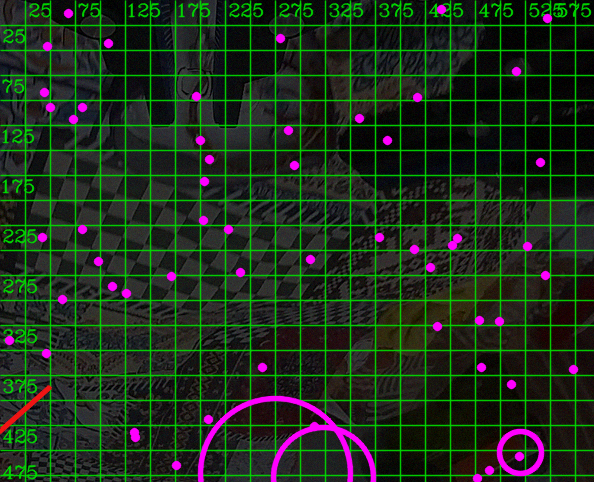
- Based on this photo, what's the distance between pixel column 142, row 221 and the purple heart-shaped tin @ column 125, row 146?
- Close to 0.077 metres.
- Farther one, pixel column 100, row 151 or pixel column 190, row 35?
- Pixel column 100, row 151 is farther.
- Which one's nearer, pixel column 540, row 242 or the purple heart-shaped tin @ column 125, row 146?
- The closer one is the purple heart-shaped tin @ column 125, row 146.
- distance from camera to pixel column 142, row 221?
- Depth: 0.249 metres.
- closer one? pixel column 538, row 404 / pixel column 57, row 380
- Should be pixel column 57, row 380.
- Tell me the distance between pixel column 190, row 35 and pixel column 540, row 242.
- About 0.808 metres.
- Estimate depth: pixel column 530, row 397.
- Pixel column 530, row 397 sits about 1.663 metres away.
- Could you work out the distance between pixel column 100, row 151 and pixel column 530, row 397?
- Around 1.975 metres, point to point.
